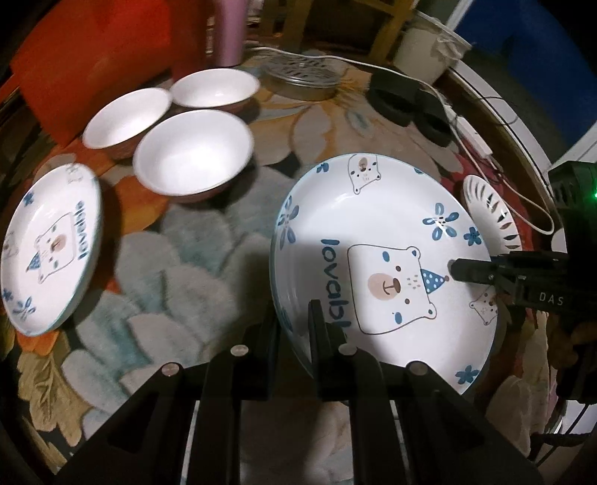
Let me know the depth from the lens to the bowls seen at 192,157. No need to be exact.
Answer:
~21 centimetres
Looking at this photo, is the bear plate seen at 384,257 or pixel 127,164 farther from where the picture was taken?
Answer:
pixel 127,164
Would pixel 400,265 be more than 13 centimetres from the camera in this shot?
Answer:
yes
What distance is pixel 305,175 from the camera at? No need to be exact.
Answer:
~14 centimetres
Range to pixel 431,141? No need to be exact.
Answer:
~37 centimetres
